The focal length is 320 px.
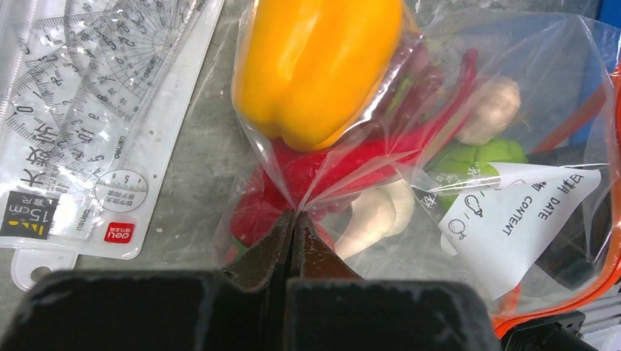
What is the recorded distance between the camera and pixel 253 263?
0.274 ft

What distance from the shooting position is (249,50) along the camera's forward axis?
0.136 m

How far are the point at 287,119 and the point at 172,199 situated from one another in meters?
0.097

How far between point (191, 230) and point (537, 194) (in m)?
0.208

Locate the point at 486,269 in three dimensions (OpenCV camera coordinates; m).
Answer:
(0.105, 0.056, 0.188)

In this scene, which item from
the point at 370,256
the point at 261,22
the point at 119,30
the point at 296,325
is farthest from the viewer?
the point at 370,256

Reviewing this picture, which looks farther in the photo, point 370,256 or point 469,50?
point 370,256

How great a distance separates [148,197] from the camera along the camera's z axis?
0.595ft

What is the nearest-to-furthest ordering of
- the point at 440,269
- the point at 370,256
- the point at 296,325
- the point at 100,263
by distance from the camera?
1. the point at 296,325
2. the point at 100,263
3. the point at 370,256
4. the point at 440,269

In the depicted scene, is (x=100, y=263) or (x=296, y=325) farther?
(x=100, y=263)

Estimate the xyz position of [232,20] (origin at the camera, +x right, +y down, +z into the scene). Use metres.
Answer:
(-0.043, -0.086, 0.177)

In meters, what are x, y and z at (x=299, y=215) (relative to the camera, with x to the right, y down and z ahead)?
(-0.004, 0.016, 0.132)

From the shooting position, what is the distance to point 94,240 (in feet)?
0.570

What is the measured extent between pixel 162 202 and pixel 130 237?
0.085ft

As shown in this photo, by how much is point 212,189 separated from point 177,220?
28 millimetres

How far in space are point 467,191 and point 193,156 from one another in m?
0.164

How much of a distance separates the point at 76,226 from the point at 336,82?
0.154m

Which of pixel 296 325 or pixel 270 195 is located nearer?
pixel 296 325

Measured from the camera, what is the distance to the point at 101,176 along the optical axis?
0.549 feet

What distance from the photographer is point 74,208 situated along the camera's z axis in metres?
0.165

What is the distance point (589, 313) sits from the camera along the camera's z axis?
1.720 feet

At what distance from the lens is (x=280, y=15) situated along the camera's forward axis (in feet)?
0.421

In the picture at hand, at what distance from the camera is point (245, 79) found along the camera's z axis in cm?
13.8
